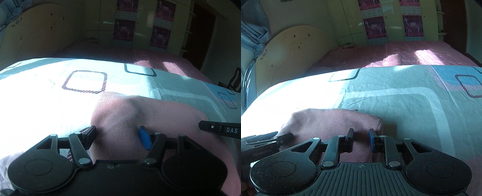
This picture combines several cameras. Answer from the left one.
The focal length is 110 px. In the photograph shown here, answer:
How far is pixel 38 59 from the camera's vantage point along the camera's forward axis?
0.372 meters

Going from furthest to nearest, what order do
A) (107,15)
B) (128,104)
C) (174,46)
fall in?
(174,46), (107,15), (128,104)

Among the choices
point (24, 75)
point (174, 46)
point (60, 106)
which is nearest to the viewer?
point (60, 106)

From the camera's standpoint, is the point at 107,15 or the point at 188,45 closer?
the point at 107,15

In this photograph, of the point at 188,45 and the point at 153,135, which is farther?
the point at 188,45

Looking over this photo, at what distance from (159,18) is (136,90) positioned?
2.287m

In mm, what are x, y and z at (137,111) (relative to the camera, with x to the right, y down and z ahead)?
(28, 13, 162)

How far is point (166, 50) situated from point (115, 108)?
2.494 meters

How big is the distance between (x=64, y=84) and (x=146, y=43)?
2259mm

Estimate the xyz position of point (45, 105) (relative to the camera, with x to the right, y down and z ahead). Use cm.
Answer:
(-15.0, 0.7, 19.8)

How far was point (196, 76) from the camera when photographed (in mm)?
1014

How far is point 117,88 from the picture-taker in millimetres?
274

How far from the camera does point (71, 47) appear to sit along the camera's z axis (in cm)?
129.0

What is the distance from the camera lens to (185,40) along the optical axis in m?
2.227

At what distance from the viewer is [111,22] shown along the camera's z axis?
5.884 ft

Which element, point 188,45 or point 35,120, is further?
point 188,45

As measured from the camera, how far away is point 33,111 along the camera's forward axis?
17.9cm

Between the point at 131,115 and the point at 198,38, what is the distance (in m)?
3.463

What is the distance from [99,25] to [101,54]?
1101mm

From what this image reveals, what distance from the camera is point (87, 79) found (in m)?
0.288

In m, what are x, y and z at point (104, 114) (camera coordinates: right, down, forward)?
(-0.019, 0.015, 0.150)

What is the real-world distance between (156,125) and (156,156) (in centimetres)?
9.9

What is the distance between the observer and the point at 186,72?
41.68 inches
